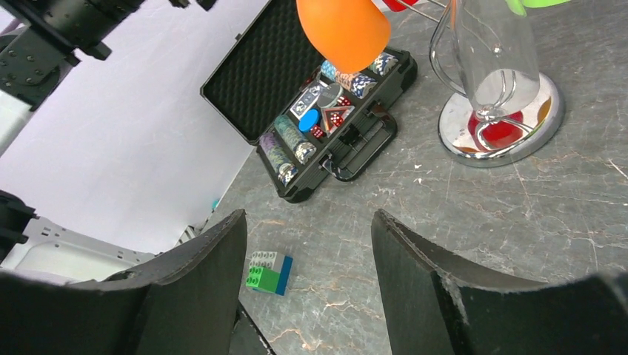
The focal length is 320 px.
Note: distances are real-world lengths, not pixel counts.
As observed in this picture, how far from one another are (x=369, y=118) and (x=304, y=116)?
146 millimetres

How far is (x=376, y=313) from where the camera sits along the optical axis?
0.406 metres

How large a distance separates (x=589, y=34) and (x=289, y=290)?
542 millimetres

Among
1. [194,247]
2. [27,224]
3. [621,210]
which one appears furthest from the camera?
[27,224]

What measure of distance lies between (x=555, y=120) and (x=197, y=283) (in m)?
0.424

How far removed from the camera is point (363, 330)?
406 mm

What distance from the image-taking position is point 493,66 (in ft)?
1.086

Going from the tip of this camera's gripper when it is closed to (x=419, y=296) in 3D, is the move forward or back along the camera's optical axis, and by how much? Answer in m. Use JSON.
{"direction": "back", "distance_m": 0.066}

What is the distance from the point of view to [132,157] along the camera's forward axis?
30.78 inches

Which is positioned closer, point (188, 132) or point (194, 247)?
point (194, 247)

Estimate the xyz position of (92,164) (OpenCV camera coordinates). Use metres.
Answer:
(-0.512, -0.033, 0.740)

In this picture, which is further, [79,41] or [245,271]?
[245,271]

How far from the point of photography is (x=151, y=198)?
83.2cm

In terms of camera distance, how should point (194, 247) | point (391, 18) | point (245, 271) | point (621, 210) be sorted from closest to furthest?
point (194, 247)
point (621, 210)
point (245, 271)
point (391, 18)

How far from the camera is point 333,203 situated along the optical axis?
553mm

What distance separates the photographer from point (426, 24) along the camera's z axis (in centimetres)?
61.4

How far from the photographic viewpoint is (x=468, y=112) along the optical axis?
43.0cm

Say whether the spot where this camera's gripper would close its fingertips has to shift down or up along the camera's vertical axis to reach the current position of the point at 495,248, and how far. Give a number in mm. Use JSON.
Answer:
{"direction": "down", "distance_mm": 60}

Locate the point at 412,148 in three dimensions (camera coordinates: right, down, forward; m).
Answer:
(0.154, -0.047, 0.493)

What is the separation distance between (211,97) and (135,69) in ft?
0.589

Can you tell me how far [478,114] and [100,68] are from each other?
2.483 feet

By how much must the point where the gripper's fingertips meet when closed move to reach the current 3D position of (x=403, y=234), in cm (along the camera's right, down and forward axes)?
(3.3, 0.2, -4.1)

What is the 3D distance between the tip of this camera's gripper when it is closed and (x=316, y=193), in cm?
44.6

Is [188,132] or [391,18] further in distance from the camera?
[188,132]

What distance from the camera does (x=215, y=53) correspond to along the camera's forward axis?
822 mm

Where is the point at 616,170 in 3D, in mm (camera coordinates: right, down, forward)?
(297, -8, 310)

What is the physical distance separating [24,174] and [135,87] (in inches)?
11.62
